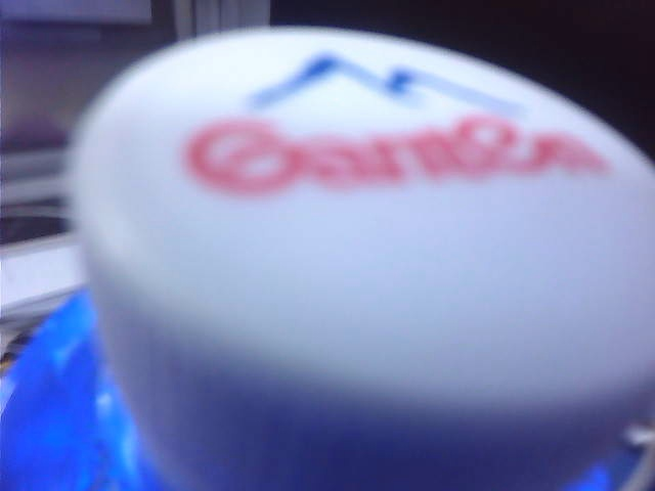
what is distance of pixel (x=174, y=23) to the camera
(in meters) 0.637
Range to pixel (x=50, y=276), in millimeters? 545
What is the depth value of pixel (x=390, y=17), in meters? 0.379
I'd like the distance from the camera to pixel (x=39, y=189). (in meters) 0.658
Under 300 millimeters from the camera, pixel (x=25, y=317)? no
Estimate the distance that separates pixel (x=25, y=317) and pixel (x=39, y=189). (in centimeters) 23.9
